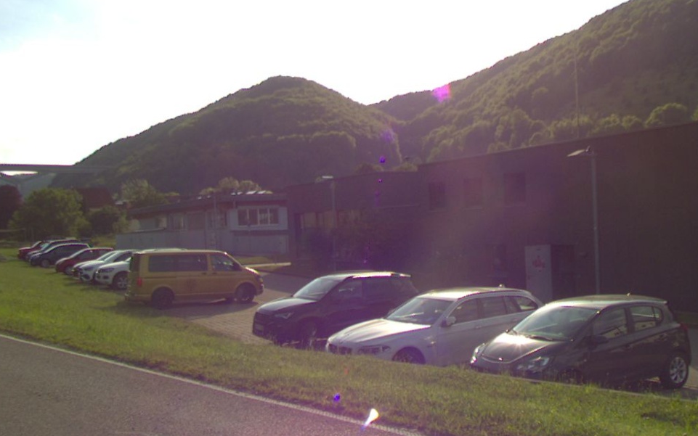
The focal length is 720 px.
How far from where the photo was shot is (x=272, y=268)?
4508 centimetres

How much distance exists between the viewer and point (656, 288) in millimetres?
22712

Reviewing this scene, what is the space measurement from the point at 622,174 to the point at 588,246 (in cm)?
281

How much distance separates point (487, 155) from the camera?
29278 millimetres

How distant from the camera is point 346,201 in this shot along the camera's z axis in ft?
130

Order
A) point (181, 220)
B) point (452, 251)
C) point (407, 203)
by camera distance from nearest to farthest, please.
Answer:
point (452, 251) < point (407, 203) < point (181, 220)

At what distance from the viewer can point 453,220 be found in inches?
1245

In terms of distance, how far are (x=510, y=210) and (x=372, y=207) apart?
10238mm

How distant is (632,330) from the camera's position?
1127 cm

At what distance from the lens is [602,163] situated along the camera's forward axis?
80.2 feet

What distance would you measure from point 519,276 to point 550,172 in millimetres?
4227

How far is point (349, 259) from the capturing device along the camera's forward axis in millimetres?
34805

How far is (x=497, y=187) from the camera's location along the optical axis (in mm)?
28912

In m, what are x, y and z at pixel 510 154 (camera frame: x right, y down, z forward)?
(6.34, -2.40, 28.32)

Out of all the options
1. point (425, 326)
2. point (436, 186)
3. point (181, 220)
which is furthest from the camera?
point (181, 220)

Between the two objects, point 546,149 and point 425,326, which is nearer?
point 425,326

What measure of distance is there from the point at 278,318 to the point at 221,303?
11361 mm

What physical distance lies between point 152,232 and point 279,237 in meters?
29.0

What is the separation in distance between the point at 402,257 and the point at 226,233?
30.8 m

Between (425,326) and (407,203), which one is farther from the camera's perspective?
(407,203)

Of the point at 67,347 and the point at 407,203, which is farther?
the point at 407,203

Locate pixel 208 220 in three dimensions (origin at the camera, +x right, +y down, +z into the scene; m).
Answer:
(-12.90, 0.18, 67.35)

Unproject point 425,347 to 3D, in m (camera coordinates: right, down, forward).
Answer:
(1.31, 2.15, 12.36)
